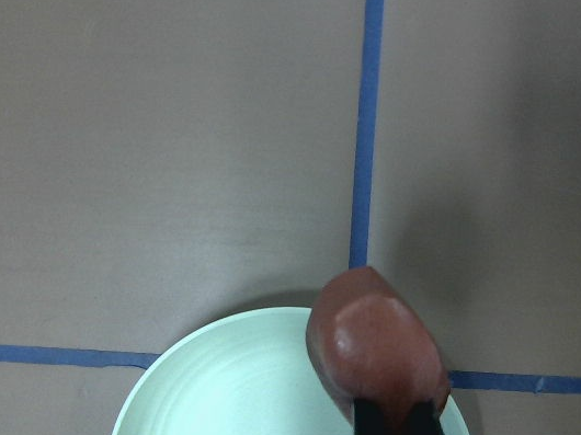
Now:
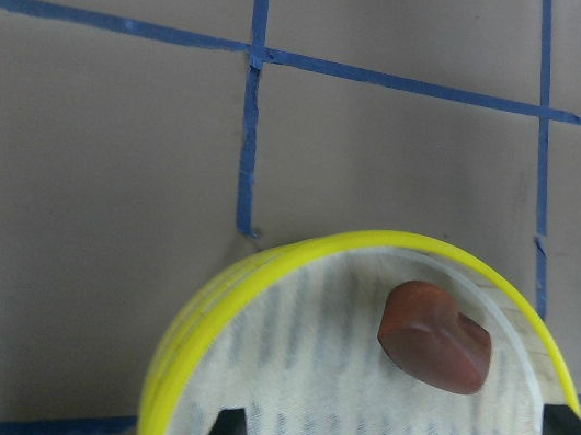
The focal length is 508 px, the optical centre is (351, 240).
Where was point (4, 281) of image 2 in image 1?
[565, 244]
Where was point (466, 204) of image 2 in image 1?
out of view
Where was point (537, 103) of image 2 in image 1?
out of view
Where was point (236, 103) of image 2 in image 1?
out of view
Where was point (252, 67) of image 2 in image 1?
out of view
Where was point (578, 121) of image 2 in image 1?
out of view
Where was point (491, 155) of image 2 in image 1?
out of view
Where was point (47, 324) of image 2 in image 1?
out of view
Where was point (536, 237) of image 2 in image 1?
out of view
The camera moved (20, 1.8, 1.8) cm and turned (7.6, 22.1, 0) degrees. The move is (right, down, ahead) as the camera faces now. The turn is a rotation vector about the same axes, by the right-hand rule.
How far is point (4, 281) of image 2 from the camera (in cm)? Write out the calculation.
Match in image 1: (565, 244)
Lens distortion: small
Without the rotation = (565, 244) rotated by (-7.6, -22.1, 0) degrees = (358, 310)
Shift in x = 358 - 4 = 354 px
Pixels from centre = 358 - 351 = 7 px
Depth = (focal length · move right - pixels from centre · move ahead) / shift = (508 · 20 - 7 · 1.8) / 354 = (10160 - 12.6) / 354 = 10147.4 / 354 = 28.7 cm
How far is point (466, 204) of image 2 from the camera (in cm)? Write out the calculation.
Match in image 1: out of view, so can't triangulate
Depth by eye ≈ 39.6 cm
